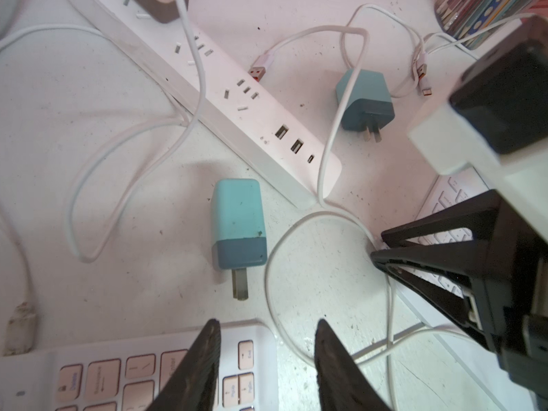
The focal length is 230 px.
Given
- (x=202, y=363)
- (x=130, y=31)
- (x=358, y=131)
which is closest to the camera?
(x=202, y=363)

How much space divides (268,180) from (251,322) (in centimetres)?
9.2

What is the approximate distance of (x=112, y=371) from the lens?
0.385 ft

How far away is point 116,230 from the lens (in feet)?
0.442

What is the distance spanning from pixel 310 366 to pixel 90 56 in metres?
0.249

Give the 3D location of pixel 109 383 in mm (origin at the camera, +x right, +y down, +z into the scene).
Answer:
(-85, 86, 116)

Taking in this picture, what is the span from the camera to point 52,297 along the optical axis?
117mm

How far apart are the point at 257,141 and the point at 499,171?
11.9 centimetres

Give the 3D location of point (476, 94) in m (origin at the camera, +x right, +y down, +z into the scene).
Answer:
(0.075, -0.039, 0.088)

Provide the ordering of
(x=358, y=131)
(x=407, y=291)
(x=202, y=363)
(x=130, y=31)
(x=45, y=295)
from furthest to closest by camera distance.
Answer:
(x=358, y=131) → (x=407, y=291) → (x=130, y=31) → (x=45, y=295) → (x=202, y=363)

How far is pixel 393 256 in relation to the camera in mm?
170

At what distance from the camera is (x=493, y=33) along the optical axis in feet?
1.009

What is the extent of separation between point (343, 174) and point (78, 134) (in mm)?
196

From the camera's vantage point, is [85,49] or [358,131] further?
[358,131]

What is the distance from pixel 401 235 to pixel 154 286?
7.13 inches

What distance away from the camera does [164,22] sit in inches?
5.76

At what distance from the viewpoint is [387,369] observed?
17.4cm

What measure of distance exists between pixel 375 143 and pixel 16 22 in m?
0.283

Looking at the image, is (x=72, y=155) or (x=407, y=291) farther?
(x=407, y=291)

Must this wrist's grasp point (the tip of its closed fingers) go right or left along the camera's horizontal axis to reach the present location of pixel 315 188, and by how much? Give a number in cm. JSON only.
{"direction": "right", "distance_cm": 3.2}

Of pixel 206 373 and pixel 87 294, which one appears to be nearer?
pixel 206 373

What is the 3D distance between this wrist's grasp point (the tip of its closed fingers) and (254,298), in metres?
0.059

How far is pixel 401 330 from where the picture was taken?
0.611ft

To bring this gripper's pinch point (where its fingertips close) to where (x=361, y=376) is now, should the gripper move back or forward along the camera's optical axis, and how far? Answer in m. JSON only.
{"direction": "back", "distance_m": 0.029}

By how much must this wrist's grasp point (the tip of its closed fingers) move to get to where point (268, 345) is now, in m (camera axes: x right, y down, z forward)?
(0.000, 0.034, 0.051)

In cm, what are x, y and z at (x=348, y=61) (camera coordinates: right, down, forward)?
(7.6, -13.9, 23.7)

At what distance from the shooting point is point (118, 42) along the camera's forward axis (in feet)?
0.501
